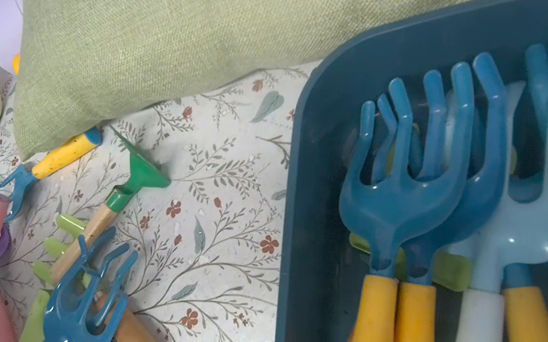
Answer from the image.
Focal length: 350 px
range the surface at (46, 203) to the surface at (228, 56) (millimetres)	310
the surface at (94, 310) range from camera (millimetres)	276
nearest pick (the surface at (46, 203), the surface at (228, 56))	surface at (228, 56)
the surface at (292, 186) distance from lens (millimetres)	204
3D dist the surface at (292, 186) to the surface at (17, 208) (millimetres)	403
